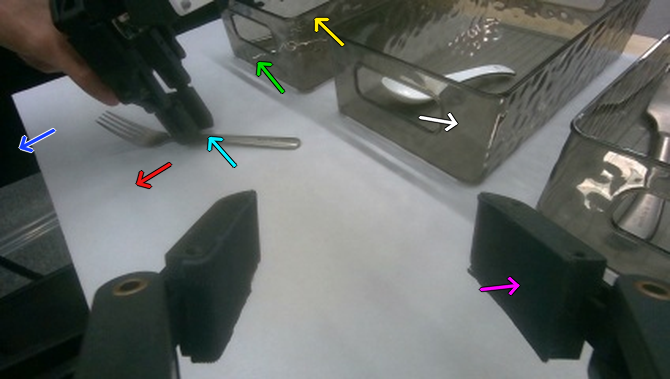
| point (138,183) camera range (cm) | 29.0 |
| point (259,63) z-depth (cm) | 38.9 |
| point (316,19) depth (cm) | 31.3 |
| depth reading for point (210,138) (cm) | 31.5 |
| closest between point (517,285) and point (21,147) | point (517,285) |
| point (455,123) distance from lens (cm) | 22.1 |
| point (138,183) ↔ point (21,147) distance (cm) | 115.1 |
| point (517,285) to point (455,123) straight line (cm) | 15.7 |
